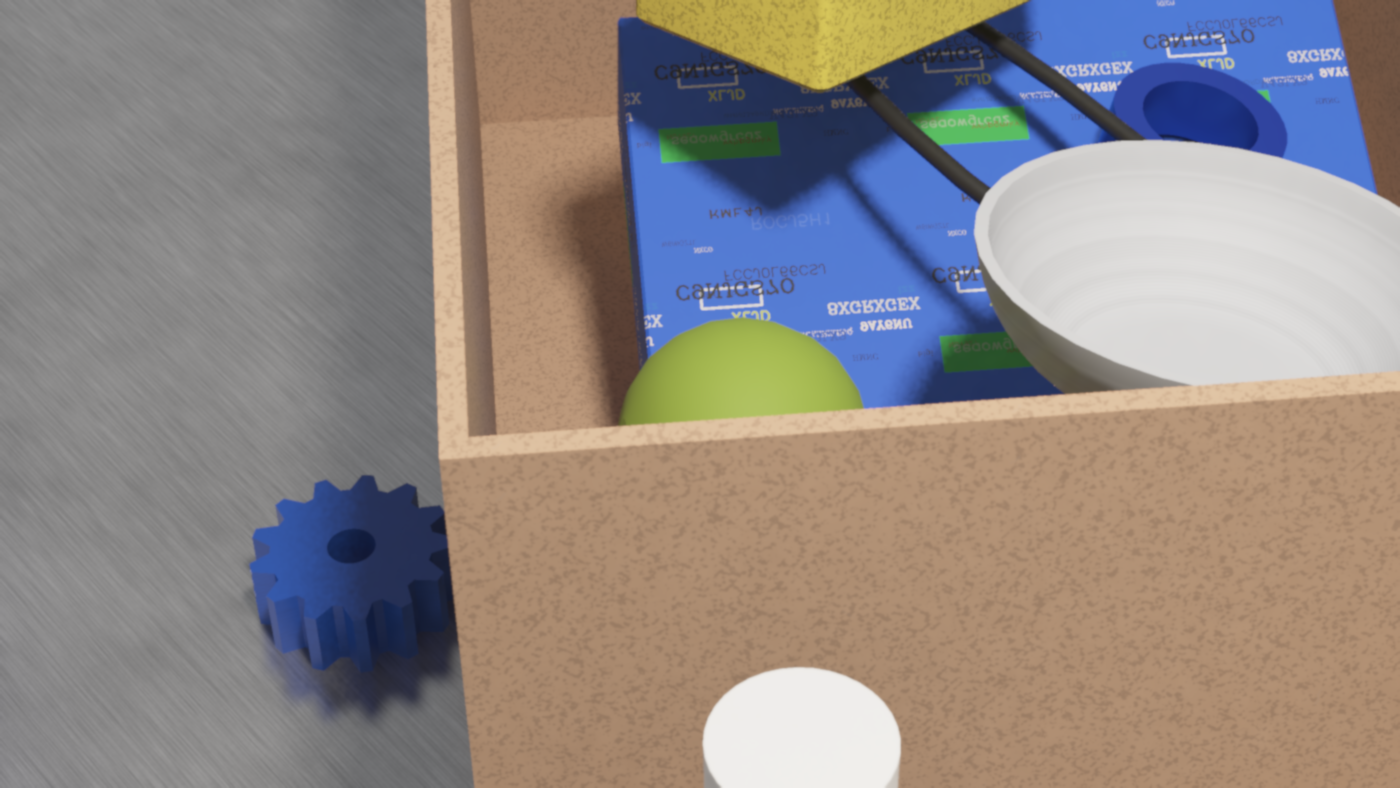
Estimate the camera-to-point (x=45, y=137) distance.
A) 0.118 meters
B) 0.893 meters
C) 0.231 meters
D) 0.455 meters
B

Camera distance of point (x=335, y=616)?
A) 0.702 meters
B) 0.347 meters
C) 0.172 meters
A

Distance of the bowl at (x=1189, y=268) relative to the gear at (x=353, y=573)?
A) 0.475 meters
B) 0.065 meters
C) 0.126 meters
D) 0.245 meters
D

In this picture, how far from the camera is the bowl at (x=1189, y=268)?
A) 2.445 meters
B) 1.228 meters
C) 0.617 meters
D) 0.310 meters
C

